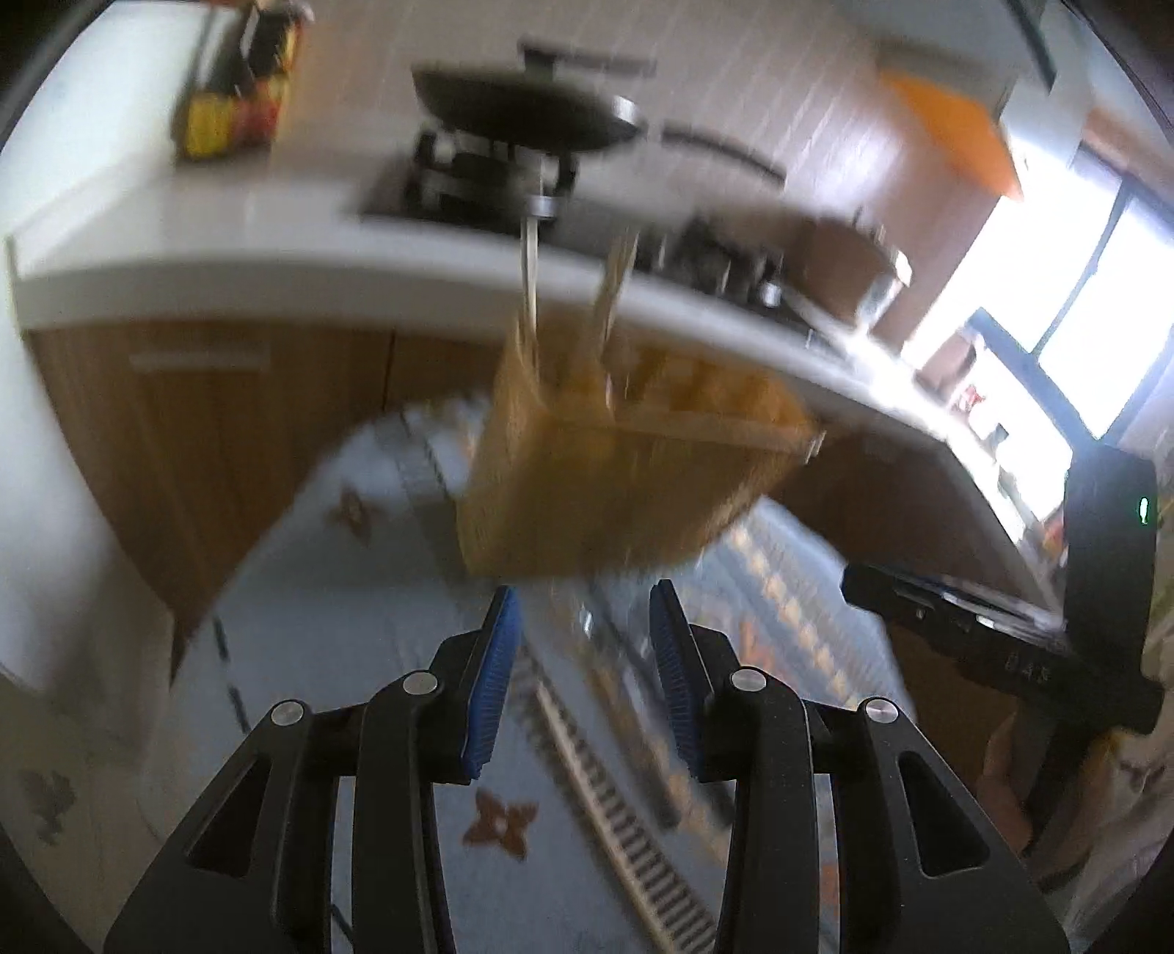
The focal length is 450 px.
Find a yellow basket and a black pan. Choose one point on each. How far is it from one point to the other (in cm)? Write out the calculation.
Yellow basket: pixel (577, 485), depth: about 21.7 cm
Black pan: pixel (532, 111), depth: about 34.6 cm
Gap across the image: about 39.2 cm
Depth gap = 34.6 - 21.7 = 12.9 cm
Distance = sqrt(gap across the image^2 + depth gap^2) = sqrt(39.2^2 + 12.9^2) = 41.3 cm
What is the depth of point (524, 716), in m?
0.226
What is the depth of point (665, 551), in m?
0.311
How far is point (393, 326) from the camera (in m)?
0.308
